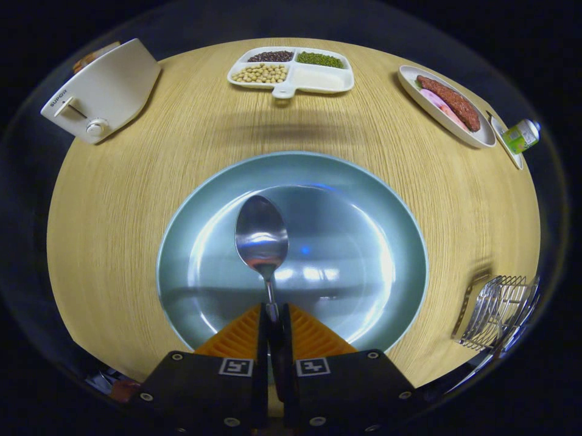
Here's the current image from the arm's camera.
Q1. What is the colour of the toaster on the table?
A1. White

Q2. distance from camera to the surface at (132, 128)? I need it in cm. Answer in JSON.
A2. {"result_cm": 18.9}

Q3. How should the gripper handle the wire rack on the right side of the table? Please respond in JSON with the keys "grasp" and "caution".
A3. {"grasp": "Close the jaws gently around a sturdy outer wire of the rack.", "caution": "Avoid bending the thin wires or catching the fingers between them."}

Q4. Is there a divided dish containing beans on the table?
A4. Yes, there is.

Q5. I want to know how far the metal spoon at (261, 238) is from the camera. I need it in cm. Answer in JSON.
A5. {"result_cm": 14.3}

